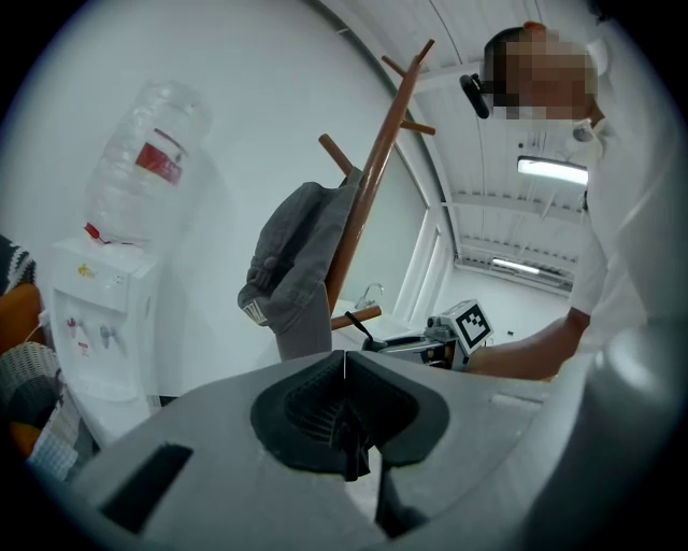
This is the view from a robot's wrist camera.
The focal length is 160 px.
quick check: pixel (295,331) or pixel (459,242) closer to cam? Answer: pixel (295,331)
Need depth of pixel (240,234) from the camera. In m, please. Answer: 0.63
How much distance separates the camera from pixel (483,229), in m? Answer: 2.67
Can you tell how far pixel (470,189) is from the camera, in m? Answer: 1.96
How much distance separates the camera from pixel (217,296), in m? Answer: 0.61
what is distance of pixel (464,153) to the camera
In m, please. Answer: 1.44
